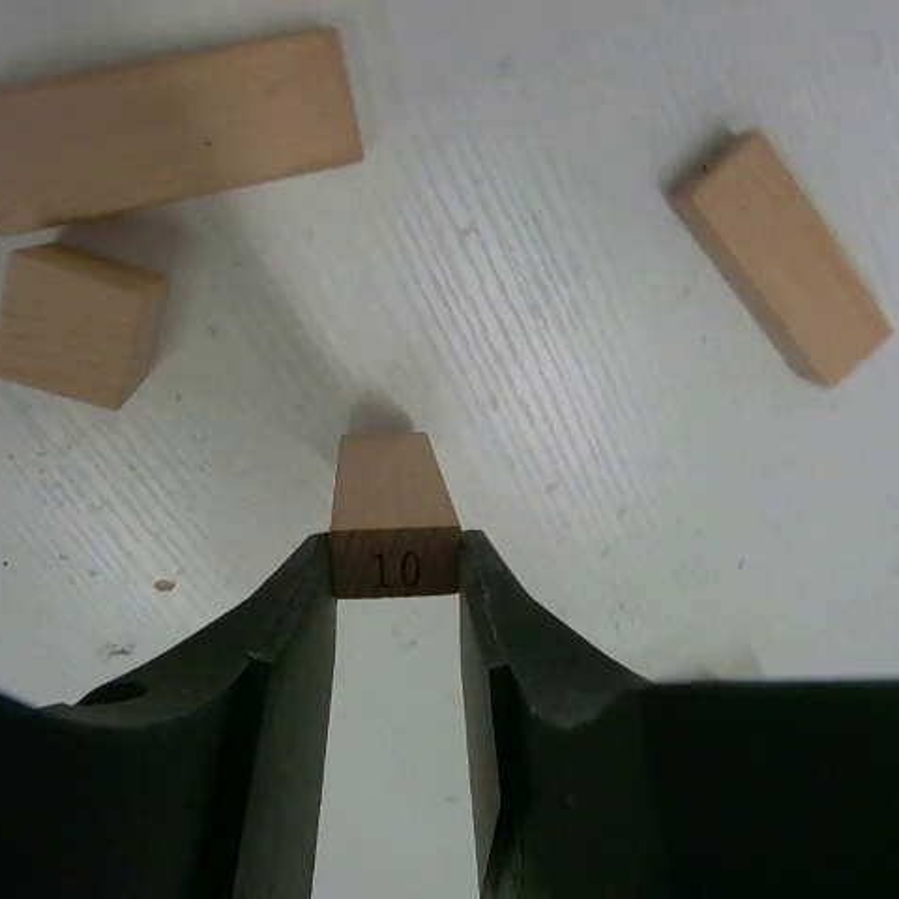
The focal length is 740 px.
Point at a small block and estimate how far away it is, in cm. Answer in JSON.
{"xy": [77, 323], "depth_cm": 16.6}
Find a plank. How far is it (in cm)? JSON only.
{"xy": [156, 132], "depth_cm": 16.9}
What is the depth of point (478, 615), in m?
0.100
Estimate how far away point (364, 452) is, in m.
0.189
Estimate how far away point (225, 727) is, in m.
0.064
